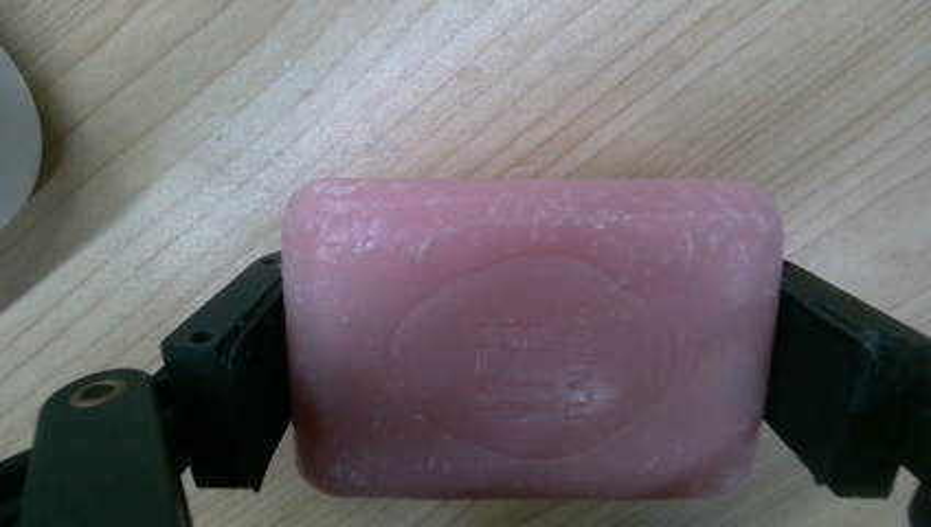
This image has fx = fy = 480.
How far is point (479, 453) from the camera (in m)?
0.069
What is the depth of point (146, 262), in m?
0.100
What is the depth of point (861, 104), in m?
0.092
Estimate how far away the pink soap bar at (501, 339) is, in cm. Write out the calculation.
Real size ≈ 6.9 cm
Edge pixels: (288, 339), (769, 339)
Apparent size = 769 - 288 = 481 px
Depth = focal length · real size / apparent size = 480 · 6.9 / 481 = 6.9 cm
